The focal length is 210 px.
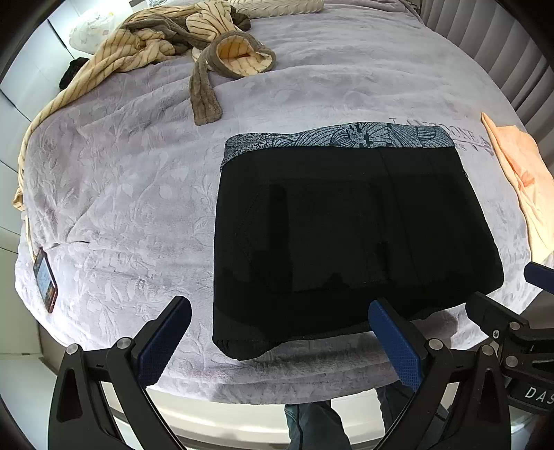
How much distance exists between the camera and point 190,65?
1.034 feet

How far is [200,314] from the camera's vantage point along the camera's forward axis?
0.650ft

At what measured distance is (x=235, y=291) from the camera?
149mm

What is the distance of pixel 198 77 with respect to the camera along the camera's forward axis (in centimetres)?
27.4

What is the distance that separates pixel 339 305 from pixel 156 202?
239 millimetres

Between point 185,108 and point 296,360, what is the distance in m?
0.387

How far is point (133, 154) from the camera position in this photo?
10.47 inches

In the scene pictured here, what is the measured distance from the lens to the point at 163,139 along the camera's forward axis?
0.271 metres

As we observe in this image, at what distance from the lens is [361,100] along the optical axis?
25.9cm

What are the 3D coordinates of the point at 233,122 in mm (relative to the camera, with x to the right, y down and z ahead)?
(-61, -160, 281)

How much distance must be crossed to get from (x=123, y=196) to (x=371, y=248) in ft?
1.027

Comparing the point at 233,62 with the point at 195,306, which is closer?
the point at 195,306

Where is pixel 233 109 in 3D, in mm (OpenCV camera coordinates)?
(-62, -186, 285)

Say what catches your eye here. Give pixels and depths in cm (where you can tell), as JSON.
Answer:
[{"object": "phone", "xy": [46, 280]}, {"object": "black pants", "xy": [346, 235], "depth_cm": 15.2}, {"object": "bed", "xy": [131, 207], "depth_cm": 24.1}]

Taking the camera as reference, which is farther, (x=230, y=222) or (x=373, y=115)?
(x=373, y=115)

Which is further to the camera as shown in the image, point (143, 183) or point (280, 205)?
point (143, 183)

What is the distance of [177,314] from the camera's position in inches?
3.56

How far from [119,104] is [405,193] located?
0.480m
